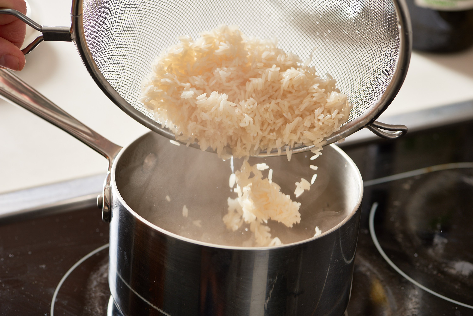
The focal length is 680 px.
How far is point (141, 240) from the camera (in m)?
0.447
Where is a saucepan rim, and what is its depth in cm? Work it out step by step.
Position in the image: (210, 245)
Endpoints: (112, 205), (354, 212)
Size in pixels = √((354 - 112)² + (212 - 205)²) = 242 px
Physical size ≈ 16.3 cm
Distance from the camera = focal length × physical size / size in pixels = 680 × 16.3 / 242 = 45.8 cm
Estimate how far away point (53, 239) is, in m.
0.587
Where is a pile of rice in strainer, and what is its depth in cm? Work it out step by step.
Position in the image: (241, 95)
Endpoints: (146, 79), (348, 114)
Size in pixels = √((348 - 146)² + (114 - 79)²) = 205 px
Physical size ≈ 15.6 cm
Distance from the camera = focal length × physical size / size in pixels = 680 × 15.6 / 205 = 51.7 cm
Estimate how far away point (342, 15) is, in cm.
55.0
